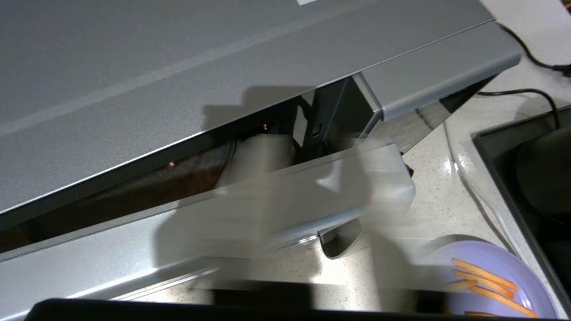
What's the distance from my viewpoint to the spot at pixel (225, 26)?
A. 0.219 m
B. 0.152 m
B
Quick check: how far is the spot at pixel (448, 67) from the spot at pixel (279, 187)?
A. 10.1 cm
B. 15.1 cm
A
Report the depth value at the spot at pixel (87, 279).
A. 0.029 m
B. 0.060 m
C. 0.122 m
C
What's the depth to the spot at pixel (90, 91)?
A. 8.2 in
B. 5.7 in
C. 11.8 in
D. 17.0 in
B
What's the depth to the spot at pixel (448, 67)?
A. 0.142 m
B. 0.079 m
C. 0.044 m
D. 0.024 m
A
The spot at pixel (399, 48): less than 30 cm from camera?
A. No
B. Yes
B
